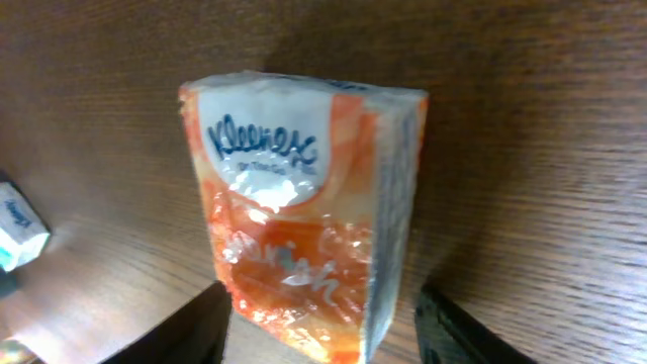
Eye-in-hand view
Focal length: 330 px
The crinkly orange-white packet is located 53 mm from the end effector's fingertips.
